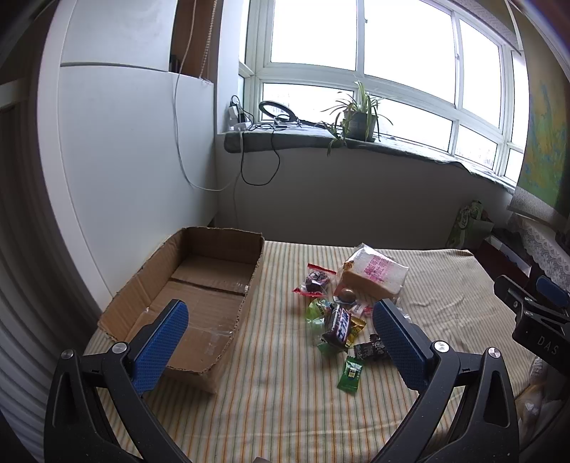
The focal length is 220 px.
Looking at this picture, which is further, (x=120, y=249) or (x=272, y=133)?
(x=272, y=133)

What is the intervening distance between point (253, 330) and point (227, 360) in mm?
68

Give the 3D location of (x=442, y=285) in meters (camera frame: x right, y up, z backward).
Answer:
(0.338, -0.103, -0.358)

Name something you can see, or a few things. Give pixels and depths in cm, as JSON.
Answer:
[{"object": "box", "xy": [185, 295], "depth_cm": 32.2}, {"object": "striped cloth", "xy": [285, 391], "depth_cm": 20.5}, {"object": "snacks", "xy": [338, 320], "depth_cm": 26.9}]

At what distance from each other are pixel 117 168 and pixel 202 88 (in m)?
0.43

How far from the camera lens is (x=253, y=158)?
756 millimetres

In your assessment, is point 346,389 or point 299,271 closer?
point 346,389

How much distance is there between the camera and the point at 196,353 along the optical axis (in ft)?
0.77

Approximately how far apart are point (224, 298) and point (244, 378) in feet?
0.45

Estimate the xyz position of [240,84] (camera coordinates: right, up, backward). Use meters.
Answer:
(-0.249, 0.944, -1.112)

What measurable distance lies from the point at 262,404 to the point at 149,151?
484 mm

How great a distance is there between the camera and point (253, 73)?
112.6 cm

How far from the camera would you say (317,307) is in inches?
11.72

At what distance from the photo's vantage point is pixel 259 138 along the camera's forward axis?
2.376 ft

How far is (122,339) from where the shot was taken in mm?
222

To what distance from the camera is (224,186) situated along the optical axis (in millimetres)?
813

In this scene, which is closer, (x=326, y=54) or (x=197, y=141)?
(x=197, y=141)

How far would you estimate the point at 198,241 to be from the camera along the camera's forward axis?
402 mm
